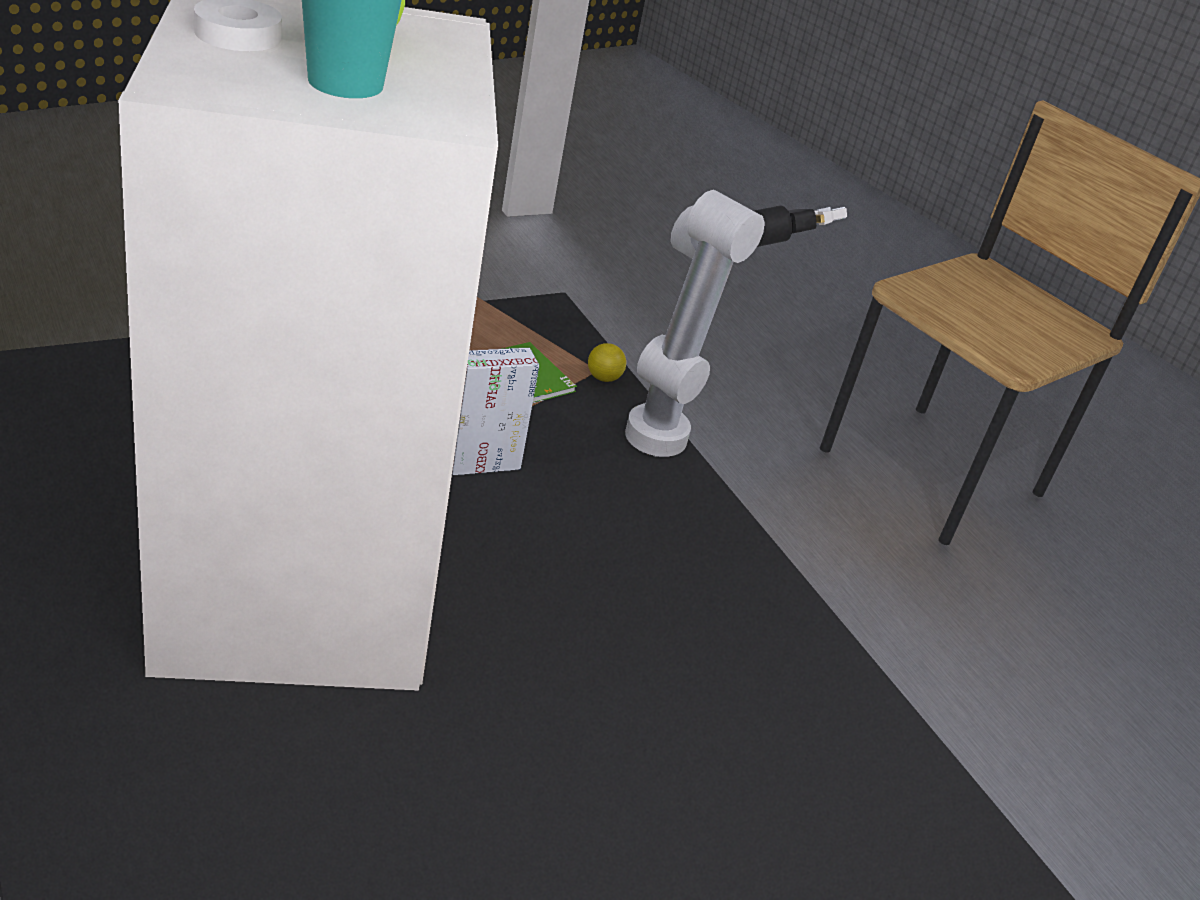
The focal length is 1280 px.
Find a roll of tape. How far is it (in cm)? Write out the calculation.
Location: (237, 24)
Endpoints: (194, 25), (281, 25)
Size in the image = 281 - 194 = 87 px
True size ≈ 7.0 cm
Distance from the camera = focal length × true size / size in the image = 1280 × 7.0 / 87 = 103.0 cm
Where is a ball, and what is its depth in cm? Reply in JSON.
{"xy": [607, 362], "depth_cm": 185.4}
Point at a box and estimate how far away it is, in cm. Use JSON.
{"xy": [495, 410], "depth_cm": 161.3}
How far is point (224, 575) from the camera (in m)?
1.23
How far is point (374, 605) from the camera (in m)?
1.28
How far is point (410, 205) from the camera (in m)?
1.01
